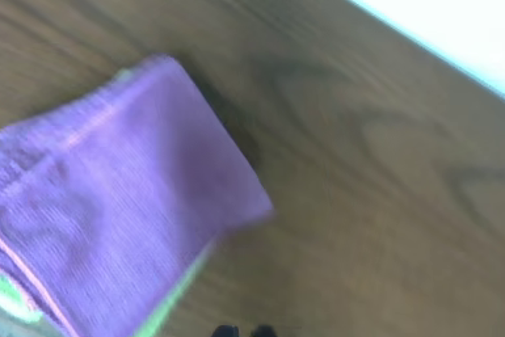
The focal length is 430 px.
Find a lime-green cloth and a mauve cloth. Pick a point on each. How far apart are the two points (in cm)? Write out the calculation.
Lime-green cloth: at (5, 294), depth ~ 22.8 cm
Mauve cloth: at (110, 185), depth ~ 23.9 cm
Offset in the image plane ~ 8.0 cm
Depth offset = 23.9 - 22.8 = 1.1 cm
Distance = sqrt(offset in the image plane**2 + depth offset**2) = sqrt(8.0**2 + 1.1**2) = 8.1 cm
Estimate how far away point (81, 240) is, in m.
0.229
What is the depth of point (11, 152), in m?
0.224
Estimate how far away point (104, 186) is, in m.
0.237
